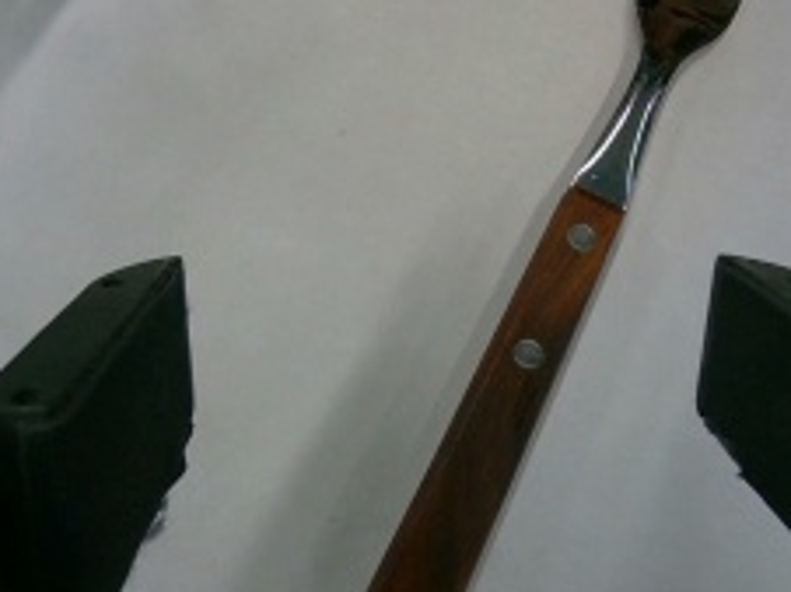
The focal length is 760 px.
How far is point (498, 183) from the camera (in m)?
0.170
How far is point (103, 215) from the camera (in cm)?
16.8
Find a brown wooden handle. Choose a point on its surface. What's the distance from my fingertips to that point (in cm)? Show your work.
Where the fingertips would meet: pixel (452, 300), depth ≈ 11.4 cm
Brown wooden handle: pixel (421, 579), depth ≈ 14.0 cm
Ahead = object depth − fingertip depth = 14.0 − 11.4 = 2.6 cm
Right of the fingertips ≈ -0.3 cm
Down from the fingertips ≈ 5.3 cm
Total distance = √(ahead² + right² + down²) = √(2.6² + (-0.3)² + 5.3²) = 5.9 cm
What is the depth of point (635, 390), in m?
0.157
